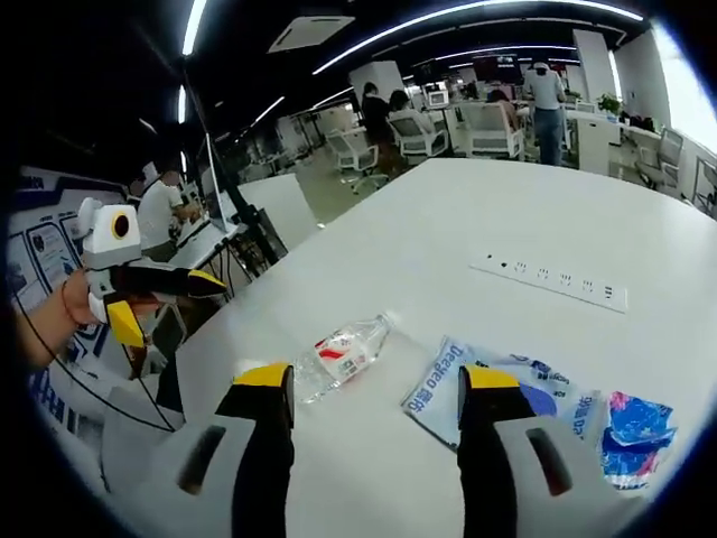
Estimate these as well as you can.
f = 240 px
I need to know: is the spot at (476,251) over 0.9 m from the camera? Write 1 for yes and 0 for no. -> 0
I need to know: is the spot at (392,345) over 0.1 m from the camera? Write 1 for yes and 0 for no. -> 1
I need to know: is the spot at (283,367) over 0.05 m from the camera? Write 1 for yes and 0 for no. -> 1
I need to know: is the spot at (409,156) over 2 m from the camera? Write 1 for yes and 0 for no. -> 1
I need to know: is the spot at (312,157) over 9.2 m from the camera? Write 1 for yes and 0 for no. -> 0
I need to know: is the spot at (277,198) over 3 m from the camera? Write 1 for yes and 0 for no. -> 0
